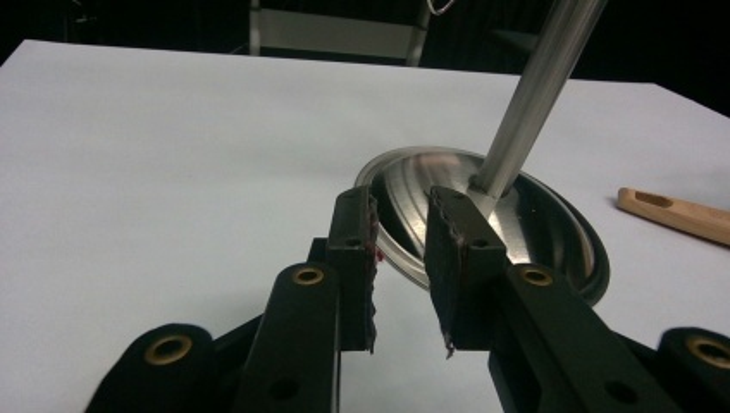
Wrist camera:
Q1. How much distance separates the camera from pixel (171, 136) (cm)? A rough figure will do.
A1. 23 centimetres.

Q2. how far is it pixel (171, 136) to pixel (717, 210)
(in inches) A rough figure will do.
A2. 14 inches.

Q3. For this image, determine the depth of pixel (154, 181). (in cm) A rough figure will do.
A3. 19 centimetres.

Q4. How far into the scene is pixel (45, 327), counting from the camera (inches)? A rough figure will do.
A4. 5 inches.

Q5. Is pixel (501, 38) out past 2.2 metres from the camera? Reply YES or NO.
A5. NO.

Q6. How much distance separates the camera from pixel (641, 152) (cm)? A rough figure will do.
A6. 36 centimetres.

